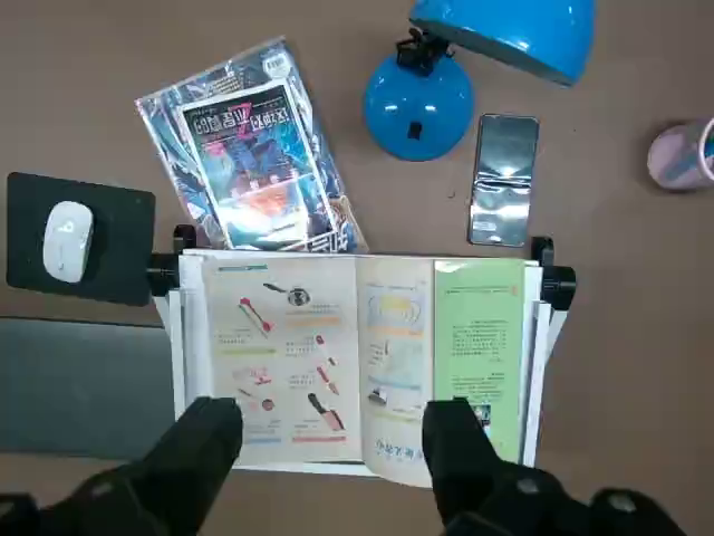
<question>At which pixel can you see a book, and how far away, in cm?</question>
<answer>(308, 347), 48.2 cm</answer>
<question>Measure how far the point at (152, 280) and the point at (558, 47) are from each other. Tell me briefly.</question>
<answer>From the point at (152, 280) to the point at (558, 47) it is 42.8 cm.</answer>
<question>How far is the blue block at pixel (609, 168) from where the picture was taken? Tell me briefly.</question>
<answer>I can't find the blue block in this picture.</answer>
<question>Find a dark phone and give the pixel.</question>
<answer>(503, 179)</answer>
